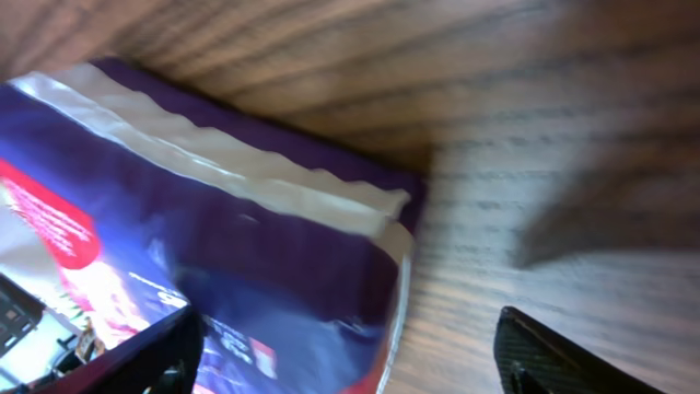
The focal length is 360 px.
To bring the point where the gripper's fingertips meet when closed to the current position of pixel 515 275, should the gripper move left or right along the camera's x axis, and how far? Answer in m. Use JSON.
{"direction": "right", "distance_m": 0.050}

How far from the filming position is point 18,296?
0.481 meters

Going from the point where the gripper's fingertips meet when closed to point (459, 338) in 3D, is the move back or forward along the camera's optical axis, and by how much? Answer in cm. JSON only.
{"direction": "forward", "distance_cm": 3.9}

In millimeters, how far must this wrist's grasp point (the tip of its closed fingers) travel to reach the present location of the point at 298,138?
55

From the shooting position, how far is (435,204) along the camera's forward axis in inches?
4.05

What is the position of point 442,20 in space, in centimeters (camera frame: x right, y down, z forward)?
(2.0, -3.7, 7.5)

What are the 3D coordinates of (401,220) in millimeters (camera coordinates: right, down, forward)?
(12, 6, 80)

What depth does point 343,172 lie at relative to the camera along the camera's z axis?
9.3 centimetres

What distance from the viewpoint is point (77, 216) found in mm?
90

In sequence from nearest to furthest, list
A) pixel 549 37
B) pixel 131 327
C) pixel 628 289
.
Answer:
1. pixel 549 37
2. pixel 628 289
3. pixel 131 327

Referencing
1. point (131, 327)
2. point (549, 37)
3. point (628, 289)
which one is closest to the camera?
point (549, 37)

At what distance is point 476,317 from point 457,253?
29mm

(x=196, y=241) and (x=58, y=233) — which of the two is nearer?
(x=196, y=241)

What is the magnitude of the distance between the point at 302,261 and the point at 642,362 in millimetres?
103

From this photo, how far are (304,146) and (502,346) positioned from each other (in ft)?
0.247

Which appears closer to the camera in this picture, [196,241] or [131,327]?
[196,241]

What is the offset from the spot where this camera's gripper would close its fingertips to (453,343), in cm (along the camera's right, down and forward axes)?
(4.1, 2.2, 4.2)

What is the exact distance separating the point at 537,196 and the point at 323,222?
0.175 ft

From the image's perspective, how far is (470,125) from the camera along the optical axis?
0.085 m

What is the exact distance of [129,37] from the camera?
12.5cm

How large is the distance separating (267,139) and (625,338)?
0.377 feet

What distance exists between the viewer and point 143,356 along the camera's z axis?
6.8 cm

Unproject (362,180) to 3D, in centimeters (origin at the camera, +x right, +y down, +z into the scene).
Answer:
(0.4, -0.4, 9.1)

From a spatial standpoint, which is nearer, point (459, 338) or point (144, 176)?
point (144, 176)

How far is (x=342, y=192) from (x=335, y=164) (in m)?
0.015

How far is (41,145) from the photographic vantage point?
0.091 metres

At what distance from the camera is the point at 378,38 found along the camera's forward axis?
83 millimetres
